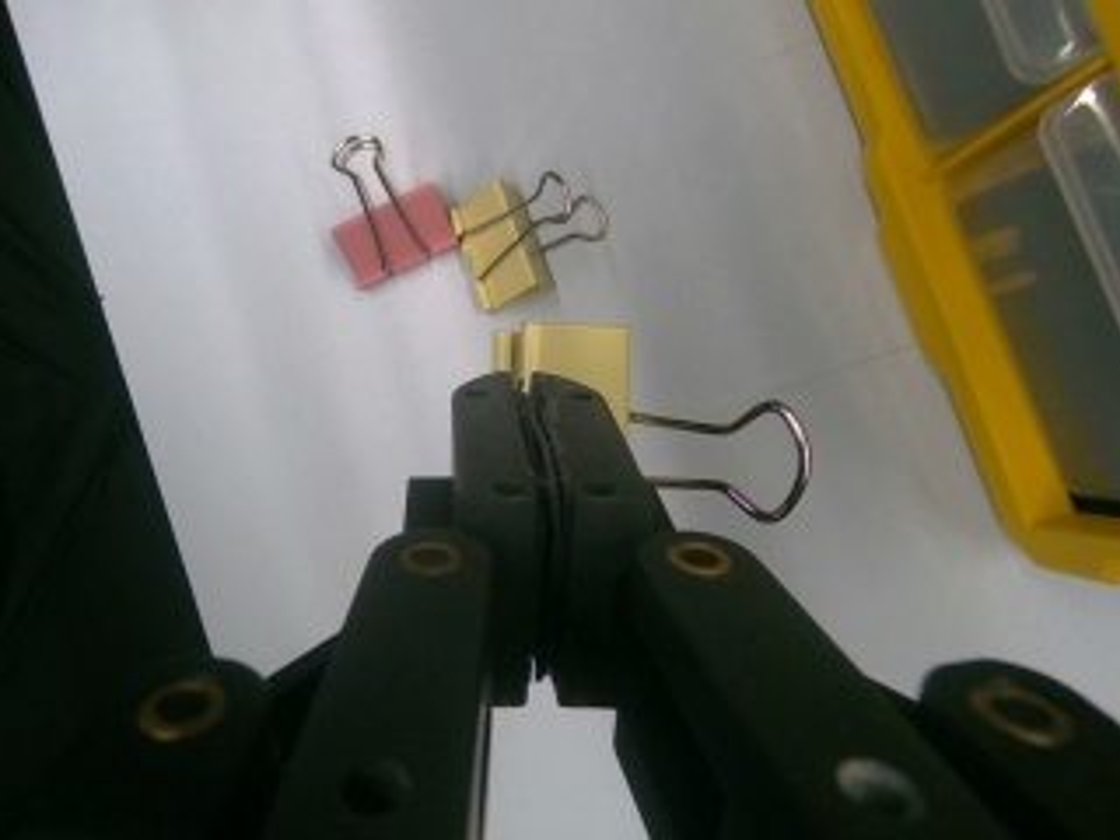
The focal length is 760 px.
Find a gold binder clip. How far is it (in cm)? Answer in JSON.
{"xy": [495, 225], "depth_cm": 27.5}
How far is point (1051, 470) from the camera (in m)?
0.25
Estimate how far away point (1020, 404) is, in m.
0.25
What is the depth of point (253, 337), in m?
0.30
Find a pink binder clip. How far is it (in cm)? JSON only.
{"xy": [397, 236], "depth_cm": 28.1}
